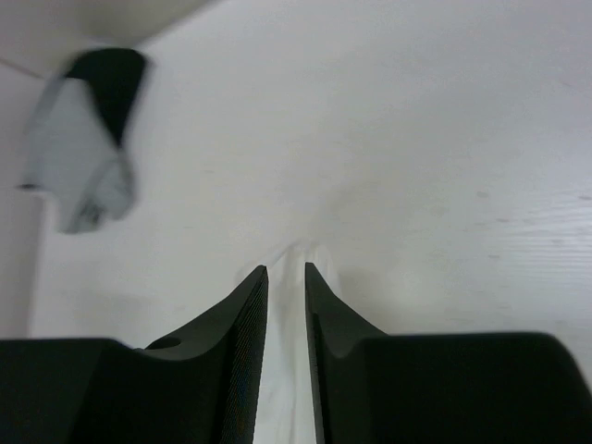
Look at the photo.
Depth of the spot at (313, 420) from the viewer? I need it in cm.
Looks like 28.1 cm.

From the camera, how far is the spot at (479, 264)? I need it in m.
Around 0.231 m.

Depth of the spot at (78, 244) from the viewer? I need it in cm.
It's about 54.5 cm away.

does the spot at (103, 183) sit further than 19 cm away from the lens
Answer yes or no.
Yes

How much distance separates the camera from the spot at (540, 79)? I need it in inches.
The depth is 8.9 in.

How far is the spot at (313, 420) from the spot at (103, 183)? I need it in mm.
It comes to 384 mm.

